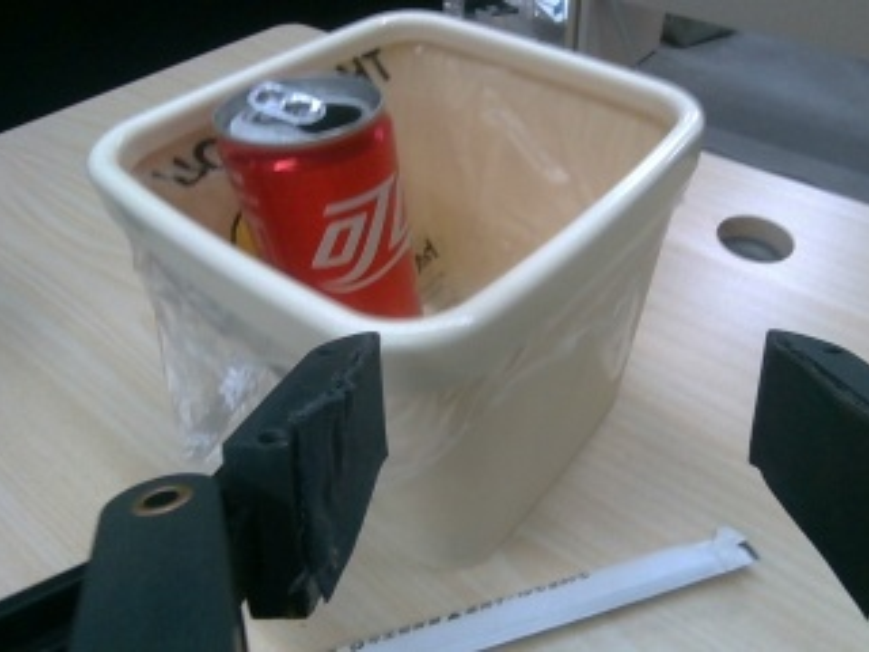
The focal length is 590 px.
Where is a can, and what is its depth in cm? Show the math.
Location: (327, 205)
Opposite edges: (242, 213), (400, 189)
Size in pixels = √((400 - 242)² + (213 - 189)²) = 160 px
Physical size ≈ 5.2 cm
Distance from the camera = focal length × physical size / size in pixels = 590 × 5.2 / 160 = 19.2 cm
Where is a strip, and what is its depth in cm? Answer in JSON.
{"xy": [579, 596], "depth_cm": 23.3}
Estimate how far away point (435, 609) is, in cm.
23.3
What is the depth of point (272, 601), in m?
0.069
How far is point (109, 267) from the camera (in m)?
0.365
